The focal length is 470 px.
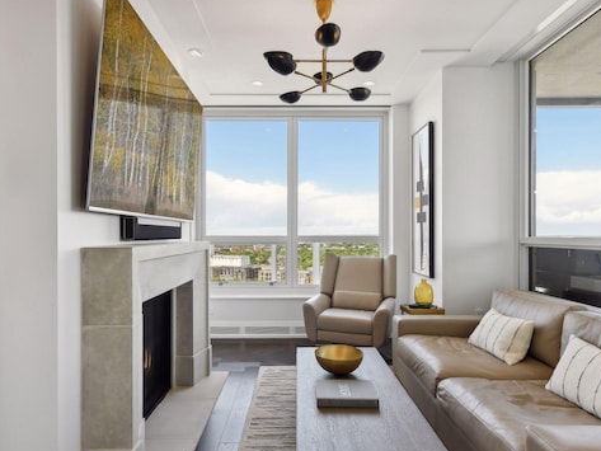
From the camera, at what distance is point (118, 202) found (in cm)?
233

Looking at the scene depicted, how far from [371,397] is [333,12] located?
7.99ft

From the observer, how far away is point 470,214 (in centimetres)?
406

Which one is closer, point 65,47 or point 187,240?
point 65,47

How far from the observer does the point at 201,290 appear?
12.9 feet

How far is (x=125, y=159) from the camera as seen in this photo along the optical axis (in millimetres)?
2350

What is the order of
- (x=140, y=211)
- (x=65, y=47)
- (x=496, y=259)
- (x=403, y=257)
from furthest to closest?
(x=403, y=257) → (x=496, y=259) → (x=140, y=211) → (x=65, y=47)

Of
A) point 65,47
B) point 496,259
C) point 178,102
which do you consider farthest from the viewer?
point 496,259

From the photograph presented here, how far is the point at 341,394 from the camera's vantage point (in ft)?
7.25

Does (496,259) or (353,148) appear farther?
(353,148)

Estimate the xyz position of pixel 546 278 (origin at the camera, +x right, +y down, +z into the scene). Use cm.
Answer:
(191, 42, 362)

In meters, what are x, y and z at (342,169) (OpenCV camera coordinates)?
(0.51, -0.67, 5.68)

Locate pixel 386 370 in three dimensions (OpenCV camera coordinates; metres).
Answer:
(0.51, 0.86, 2.72)

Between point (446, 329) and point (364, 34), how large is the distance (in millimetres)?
2296

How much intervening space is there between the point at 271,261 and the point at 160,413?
9.01 feet

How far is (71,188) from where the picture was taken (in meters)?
2.10

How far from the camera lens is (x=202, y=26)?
132 inches

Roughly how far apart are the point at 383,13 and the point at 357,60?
1.87ft

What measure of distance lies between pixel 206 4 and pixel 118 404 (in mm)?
2440

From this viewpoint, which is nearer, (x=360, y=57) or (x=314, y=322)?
(x=360, y=57)

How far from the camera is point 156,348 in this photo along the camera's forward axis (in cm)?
334

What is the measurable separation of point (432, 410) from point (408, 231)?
9.27ft

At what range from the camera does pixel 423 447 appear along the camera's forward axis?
1711mm
